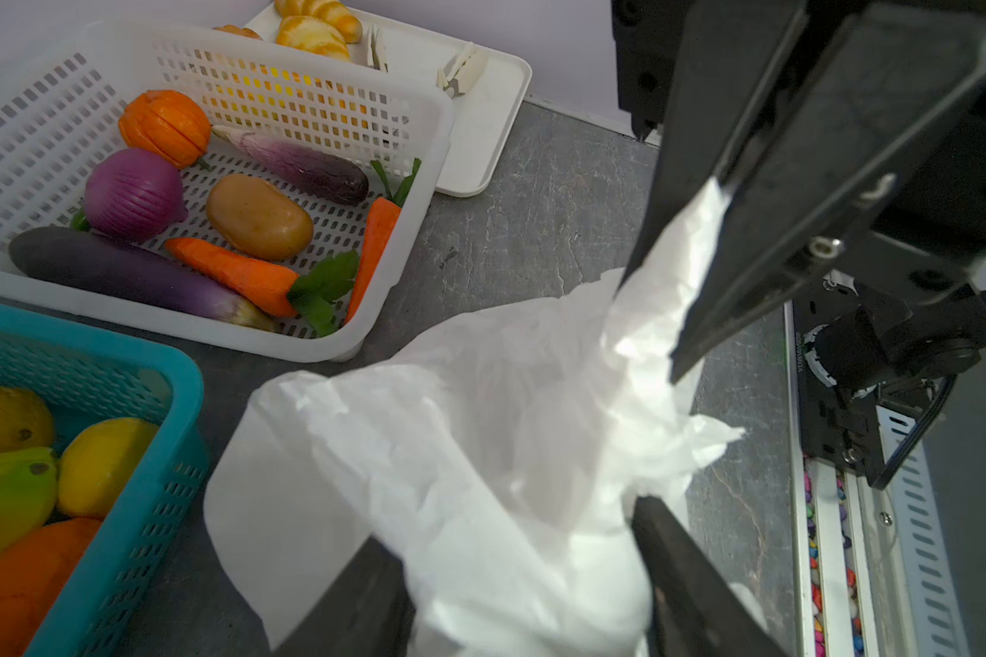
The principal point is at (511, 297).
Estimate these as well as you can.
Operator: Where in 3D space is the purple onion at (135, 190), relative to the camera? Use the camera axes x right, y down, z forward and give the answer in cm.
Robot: (-31.4, -7.9, 32.5)
